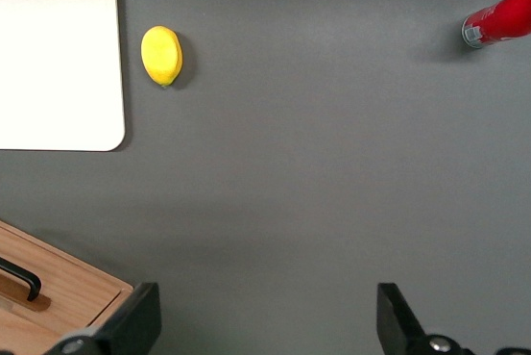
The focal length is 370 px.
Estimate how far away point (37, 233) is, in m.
0.633
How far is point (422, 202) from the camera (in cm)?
61.3
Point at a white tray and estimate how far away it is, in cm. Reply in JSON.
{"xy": [49, 92], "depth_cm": 58.9}
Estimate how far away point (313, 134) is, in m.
0.596
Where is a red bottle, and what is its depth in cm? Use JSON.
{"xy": [515, 17], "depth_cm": 43.5}
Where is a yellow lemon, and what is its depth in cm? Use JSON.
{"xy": [160, 47], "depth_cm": 53.8}
